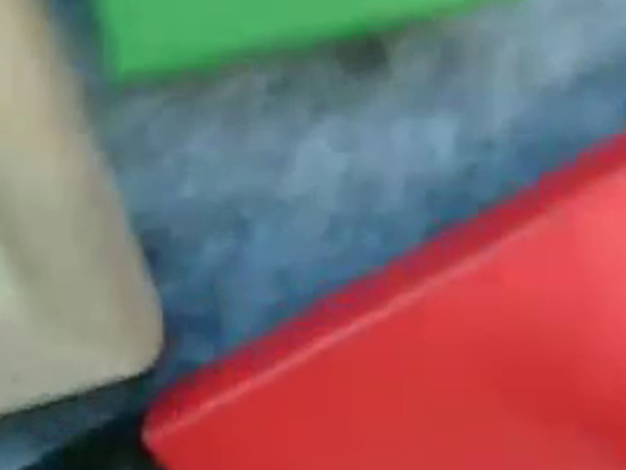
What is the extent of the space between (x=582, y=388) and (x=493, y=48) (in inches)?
1.27

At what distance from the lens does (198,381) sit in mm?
104

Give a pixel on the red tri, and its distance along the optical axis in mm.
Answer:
[483, 435], 100 mm

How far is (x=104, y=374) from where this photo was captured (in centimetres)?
10.0

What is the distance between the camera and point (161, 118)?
0.101 meters

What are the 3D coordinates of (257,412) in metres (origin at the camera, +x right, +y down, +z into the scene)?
(-0.005, 0.017, 0.098)

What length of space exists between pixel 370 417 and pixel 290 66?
0.110 ft

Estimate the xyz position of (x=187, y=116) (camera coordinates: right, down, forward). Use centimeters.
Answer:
(-1.2, -1.1, 10.1)

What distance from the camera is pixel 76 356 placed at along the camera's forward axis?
99mm

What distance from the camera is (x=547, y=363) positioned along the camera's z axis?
0.098 m

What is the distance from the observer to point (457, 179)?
105mm

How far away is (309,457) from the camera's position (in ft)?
0.329

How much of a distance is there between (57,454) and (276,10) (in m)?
0.050

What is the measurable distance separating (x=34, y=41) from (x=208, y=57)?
0.016 metres

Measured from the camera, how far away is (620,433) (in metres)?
0.101
